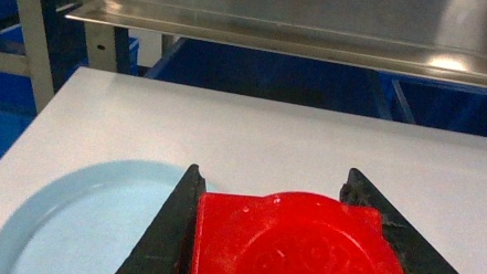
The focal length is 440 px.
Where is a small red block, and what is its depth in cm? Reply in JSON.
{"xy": [296, 269], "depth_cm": 6.6}
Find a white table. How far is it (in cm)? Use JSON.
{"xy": [313, 138], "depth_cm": 47.2}
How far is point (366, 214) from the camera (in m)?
0.072
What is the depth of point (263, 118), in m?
0.493
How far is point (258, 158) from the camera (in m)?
0.439
